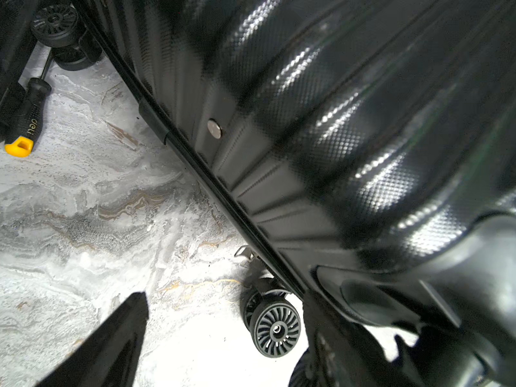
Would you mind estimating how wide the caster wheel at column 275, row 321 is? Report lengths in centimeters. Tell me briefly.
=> Best guess: 5.5 cm.
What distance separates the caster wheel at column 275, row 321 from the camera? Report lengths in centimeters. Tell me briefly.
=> Maybe 22.1 cm.
